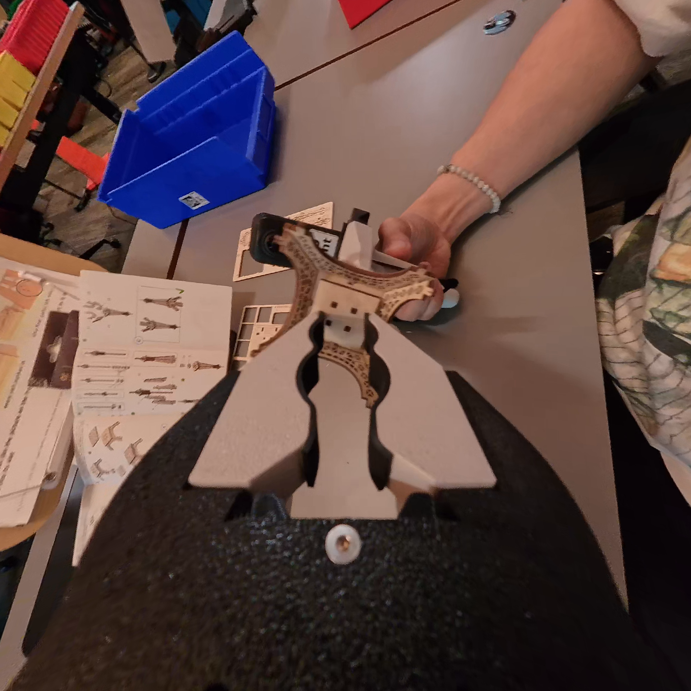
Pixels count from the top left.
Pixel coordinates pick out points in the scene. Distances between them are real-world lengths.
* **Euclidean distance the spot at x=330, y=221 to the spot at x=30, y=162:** 1.8 m
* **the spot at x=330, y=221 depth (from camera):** 0.4 m
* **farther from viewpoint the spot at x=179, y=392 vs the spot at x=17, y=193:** the spot at x=17, y=193
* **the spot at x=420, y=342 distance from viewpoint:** 0.3 m
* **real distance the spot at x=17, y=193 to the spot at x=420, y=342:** 1.9 m
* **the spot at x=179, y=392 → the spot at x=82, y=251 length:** 3.0 m
